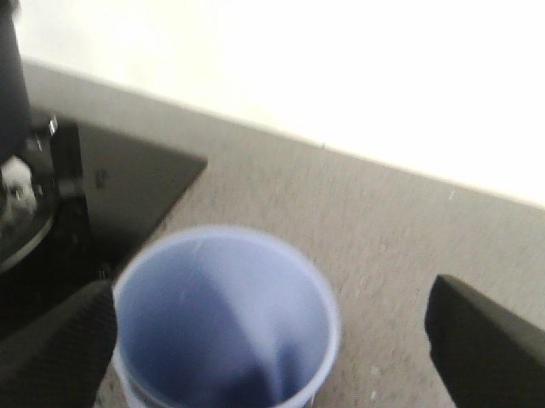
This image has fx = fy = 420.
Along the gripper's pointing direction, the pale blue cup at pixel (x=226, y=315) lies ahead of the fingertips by 3 in.
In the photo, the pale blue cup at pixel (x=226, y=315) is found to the left of the gripper.
